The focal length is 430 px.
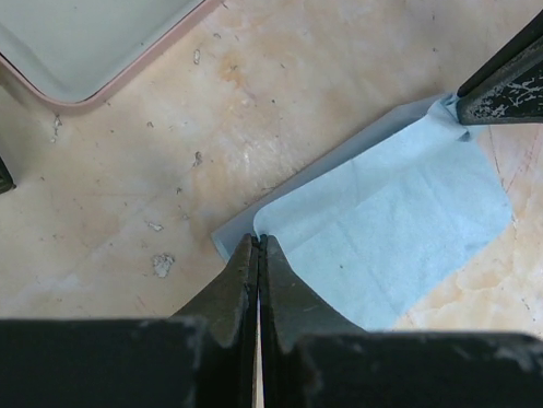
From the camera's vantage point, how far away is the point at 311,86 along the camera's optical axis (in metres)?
0.188

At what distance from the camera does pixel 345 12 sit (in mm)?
196

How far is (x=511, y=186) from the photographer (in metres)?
0.217

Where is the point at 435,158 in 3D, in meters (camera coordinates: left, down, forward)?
(-0.075, -0.021, 0.198)

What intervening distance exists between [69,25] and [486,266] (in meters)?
0.211

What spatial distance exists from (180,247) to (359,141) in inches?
3.44

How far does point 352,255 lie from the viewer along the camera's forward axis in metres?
0.185

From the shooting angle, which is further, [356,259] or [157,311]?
[356,259]

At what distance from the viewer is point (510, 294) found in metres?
0.211

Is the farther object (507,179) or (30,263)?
(507,179)

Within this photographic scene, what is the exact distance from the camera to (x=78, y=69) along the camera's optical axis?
0.511ft

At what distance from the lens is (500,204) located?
0.212 m

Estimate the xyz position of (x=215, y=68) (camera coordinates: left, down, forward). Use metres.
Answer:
(0.023, -0.056, 0.175)

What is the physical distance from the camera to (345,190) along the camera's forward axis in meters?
0.173

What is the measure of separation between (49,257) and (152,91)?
74 mm

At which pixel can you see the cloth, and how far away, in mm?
[394, 230], 192 mm

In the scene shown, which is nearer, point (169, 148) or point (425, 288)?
point (169, 148)

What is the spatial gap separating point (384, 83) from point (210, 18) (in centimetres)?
8.4
